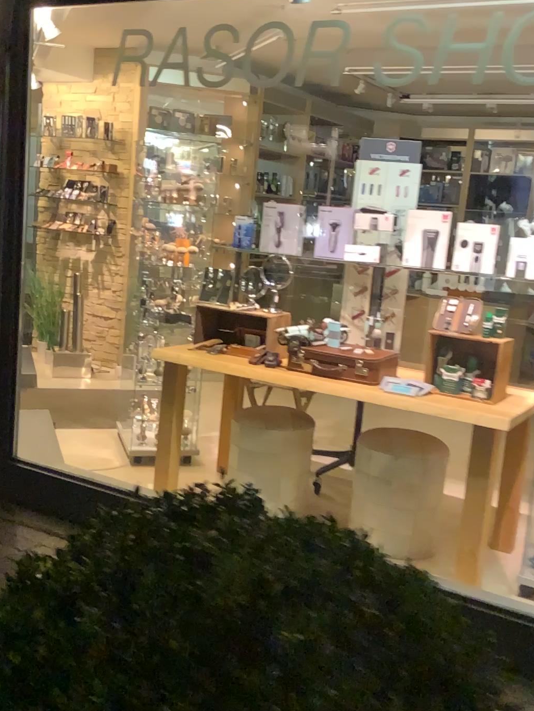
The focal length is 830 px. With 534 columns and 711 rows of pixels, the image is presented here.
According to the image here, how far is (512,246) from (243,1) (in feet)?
5.00

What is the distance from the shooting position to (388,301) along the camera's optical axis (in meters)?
3.89

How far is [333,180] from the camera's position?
4269mm

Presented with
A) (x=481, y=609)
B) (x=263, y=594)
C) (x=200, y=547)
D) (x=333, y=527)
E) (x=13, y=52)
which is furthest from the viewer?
(x=13, y=52)

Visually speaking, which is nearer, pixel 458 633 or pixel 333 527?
pixel 458 633

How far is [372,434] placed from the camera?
3.76 meters

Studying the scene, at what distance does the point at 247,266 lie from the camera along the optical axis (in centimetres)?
409

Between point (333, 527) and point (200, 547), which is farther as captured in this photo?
point (333, 527)

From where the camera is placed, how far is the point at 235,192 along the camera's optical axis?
4386mm

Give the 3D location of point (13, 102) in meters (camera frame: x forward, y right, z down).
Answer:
(3.59, -1.11, -1.11)

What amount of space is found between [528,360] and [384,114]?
1233 millimetres

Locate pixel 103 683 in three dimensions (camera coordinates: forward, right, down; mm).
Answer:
(943, -185, 370)

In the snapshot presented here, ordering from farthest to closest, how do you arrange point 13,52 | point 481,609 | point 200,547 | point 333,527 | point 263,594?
point 13,52 → point 481,609 → point 333,527 → point 200,547 → point 263,594

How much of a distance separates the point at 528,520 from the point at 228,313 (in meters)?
1.67

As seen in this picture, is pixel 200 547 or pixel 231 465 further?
pixel 231 465

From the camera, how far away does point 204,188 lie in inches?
174

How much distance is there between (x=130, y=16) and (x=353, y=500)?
2238mm

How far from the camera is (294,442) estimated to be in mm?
3974

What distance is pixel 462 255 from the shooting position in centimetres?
368

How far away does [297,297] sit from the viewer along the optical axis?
4.37m

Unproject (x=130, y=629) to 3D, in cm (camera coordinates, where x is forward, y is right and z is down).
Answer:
(103, -17, 34)

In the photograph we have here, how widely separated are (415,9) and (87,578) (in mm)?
2348

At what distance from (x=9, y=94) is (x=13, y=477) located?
1738 millimetres
